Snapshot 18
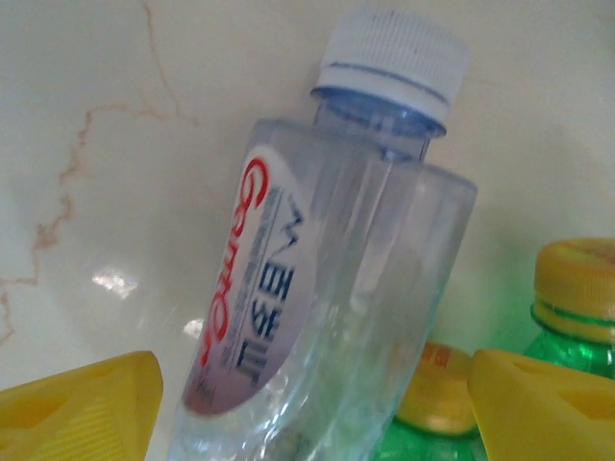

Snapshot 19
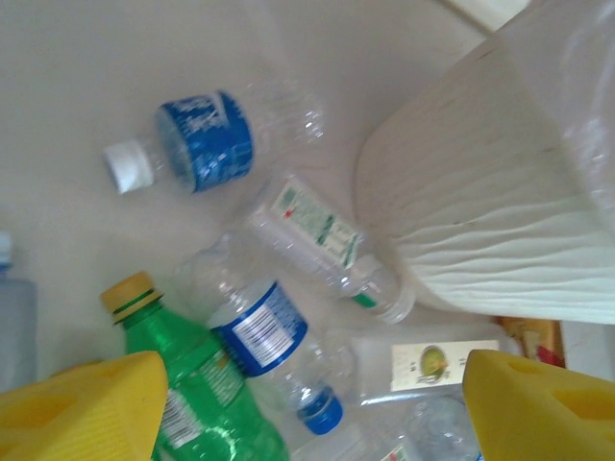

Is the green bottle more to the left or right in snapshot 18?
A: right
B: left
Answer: A
